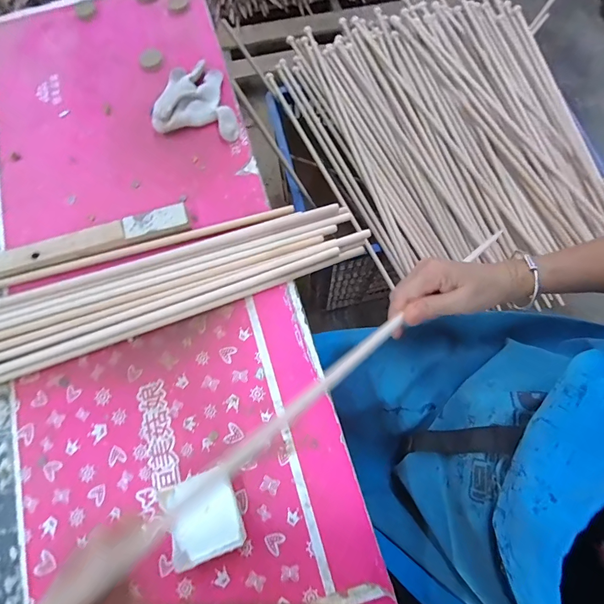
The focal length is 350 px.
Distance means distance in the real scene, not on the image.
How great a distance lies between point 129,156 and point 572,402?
0.564 metres

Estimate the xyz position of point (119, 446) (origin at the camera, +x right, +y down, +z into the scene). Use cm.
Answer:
(-20.2, 16.0, 39.0)

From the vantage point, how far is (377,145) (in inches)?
29.57

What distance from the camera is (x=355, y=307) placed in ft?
3.527

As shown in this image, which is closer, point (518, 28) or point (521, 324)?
point (521, 324)

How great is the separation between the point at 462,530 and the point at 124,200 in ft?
1.848

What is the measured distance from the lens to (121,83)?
1.745 feet

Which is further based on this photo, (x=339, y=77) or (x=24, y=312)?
(x=339, y=77)

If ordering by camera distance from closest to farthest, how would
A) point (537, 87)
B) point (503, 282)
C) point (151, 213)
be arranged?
point (503, 282)
point (151, 213)
point (537, 87)

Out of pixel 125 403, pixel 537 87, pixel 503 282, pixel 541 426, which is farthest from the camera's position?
pixel 537 87

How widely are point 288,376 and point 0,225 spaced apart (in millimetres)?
433

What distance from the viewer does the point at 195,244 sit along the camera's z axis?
0.444m

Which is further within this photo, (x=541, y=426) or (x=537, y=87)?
(x=537, y=87)

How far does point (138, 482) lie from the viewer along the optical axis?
378mm

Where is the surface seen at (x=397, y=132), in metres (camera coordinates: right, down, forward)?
(0.203, -0.362, 0.751)

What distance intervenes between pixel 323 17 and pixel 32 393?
1478mm

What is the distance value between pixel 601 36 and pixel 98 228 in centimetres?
177.9

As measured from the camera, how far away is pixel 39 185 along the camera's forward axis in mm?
485

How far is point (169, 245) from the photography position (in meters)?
0.444

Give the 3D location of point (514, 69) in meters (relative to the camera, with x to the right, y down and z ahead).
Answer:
(0.466, -0.509, 0.771)

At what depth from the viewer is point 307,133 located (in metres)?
0.775

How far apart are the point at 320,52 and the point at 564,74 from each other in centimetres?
109.2

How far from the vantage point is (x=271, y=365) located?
40.4 centimetres
